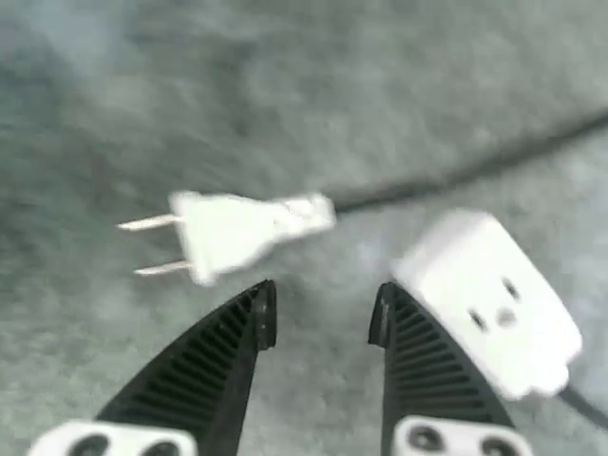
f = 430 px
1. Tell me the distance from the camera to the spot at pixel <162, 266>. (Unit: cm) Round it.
about 12 cm
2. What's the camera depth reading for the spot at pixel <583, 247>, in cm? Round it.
about 14 cm
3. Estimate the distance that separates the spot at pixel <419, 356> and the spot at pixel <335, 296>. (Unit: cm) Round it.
about 4 cm
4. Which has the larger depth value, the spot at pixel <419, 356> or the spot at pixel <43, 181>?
the spot at pixel <43, 181>
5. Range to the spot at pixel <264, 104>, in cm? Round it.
about 11 cm
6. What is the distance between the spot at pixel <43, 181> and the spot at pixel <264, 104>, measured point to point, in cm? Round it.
about 6 cm
